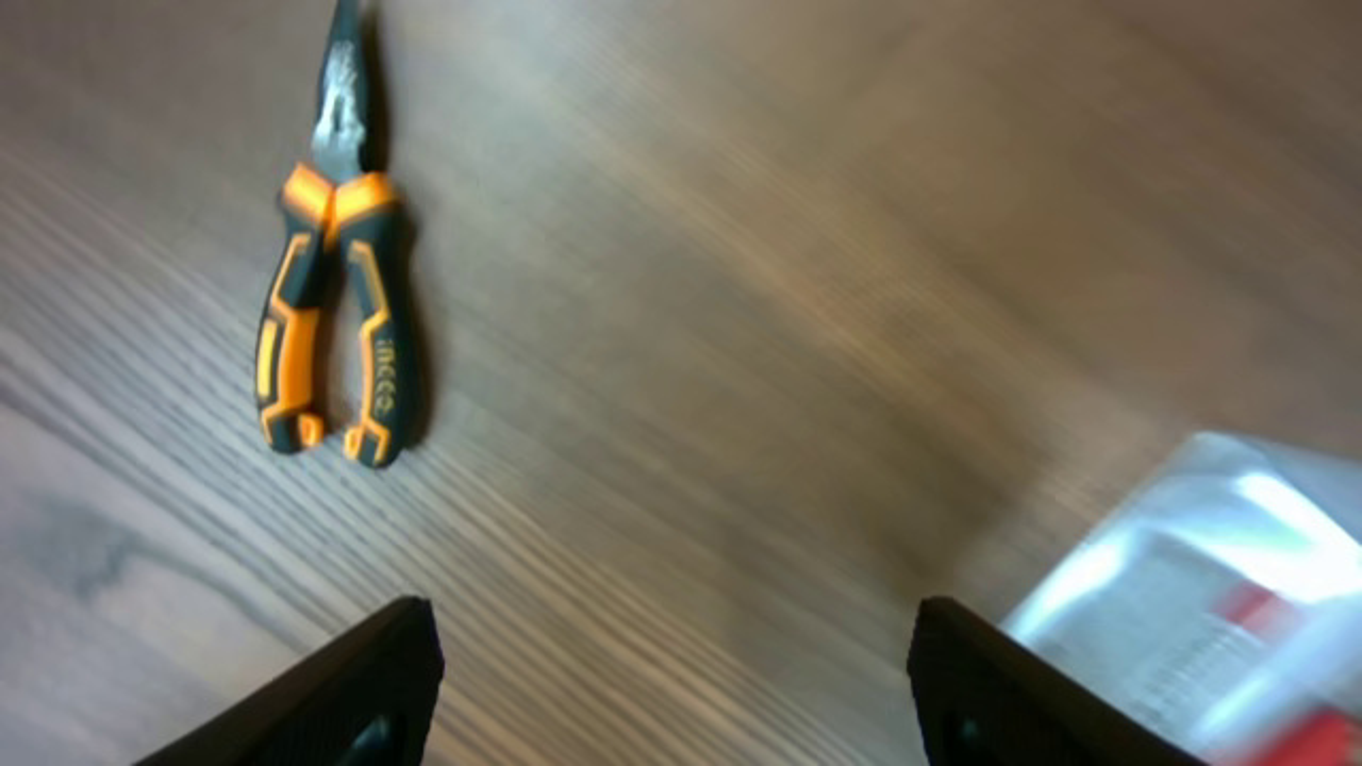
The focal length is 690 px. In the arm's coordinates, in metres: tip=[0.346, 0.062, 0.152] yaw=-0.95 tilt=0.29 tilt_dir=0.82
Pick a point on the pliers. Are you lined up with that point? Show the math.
Pliers: pixel (337, 201)
Where the gripper would land: (705, 401)
Offset right in the picture ≈ -0.126 m
Offset up in the picture ≈ 0.071 m
Picture right, in the arm's axes = (cos(yaw), sin(yaw)) = (cos(-0.95), sin(-0.95)) = (0.582, -0.813)
Picture up, in the arm's axes = (-sin(yaw), cos(yaw)) = (0.813, 0.582)
Move = offset right × picture right + offset up × picture up = -0.126 × (0.582, -0.813) + 0.071 × (0.813, 0.582) = (-0.016, 0.144) m
New position = tip + move = (0.346, 0.062) + (-0.016, 0.144) = (0.330, 0.206) m
Distance to move = √((-0.016)² + 0.144²) = 0.145 m
Lined up (within 0.02 m)? 0.145 ≥ 0.02, so no
